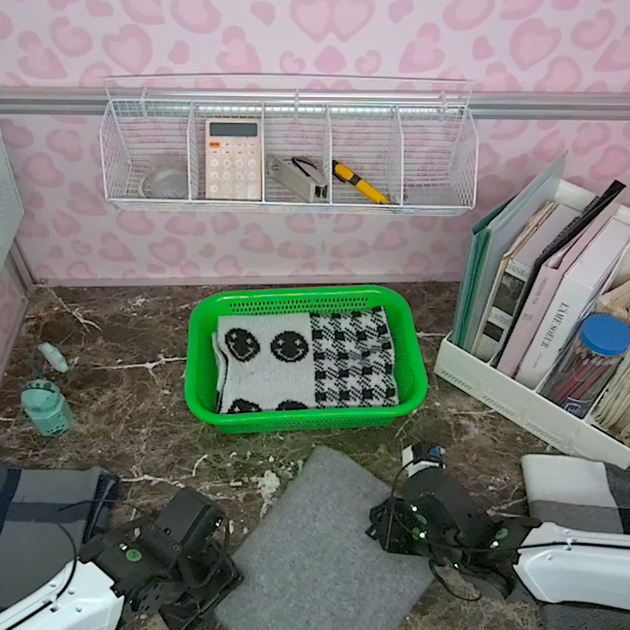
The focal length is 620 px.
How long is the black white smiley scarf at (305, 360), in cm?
29.2
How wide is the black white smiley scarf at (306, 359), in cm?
18.4
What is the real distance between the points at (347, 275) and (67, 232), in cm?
55.3
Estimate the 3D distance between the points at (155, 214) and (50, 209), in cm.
19.2
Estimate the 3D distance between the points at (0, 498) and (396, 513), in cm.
58.0
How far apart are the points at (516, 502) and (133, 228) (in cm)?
82.5
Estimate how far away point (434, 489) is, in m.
0.690
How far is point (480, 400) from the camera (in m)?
1.047
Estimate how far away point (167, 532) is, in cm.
65.9
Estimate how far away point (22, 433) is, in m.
1.022
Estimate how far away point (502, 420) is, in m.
1.028
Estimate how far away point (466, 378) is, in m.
1.041
